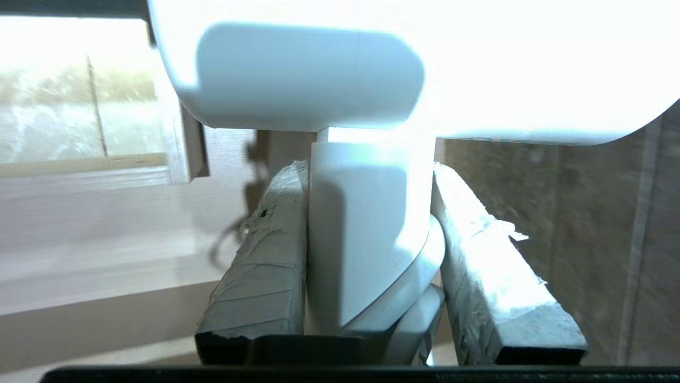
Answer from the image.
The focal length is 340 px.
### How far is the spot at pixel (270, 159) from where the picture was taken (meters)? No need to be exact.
0.45 meters

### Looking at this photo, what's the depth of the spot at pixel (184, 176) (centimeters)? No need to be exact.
35 centimeters

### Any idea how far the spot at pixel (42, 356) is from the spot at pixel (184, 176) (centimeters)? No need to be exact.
23 centimeters

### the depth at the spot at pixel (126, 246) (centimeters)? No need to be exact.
42 centimeters

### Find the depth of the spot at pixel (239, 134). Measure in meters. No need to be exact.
0.43 meters

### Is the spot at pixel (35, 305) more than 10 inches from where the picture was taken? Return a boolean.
true

